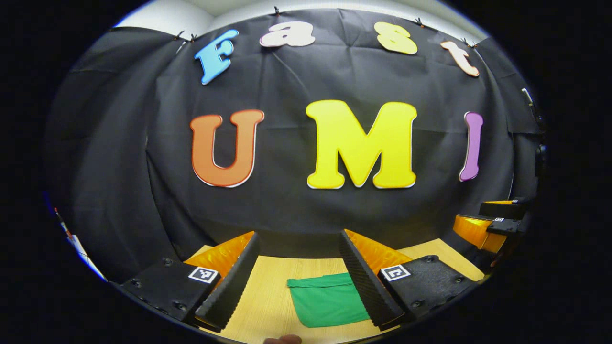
Query: Could you work out the distance between the spot at 230,264 and the spot at 224,270 (centimetres)?
Result: roughly 0.9 cm
Query: Camera distance of the spot at 230,264 (centimetres)?
Result: roughly 7.7 cm
Query: How far away does the spot at 224,270 sit from the point where this was shot (centimetres)?
Result: roughly 6.8 cm
Query: Is the spot at 398,267 less than 2.7 cm out from the lens? Yes or no?
Result: no
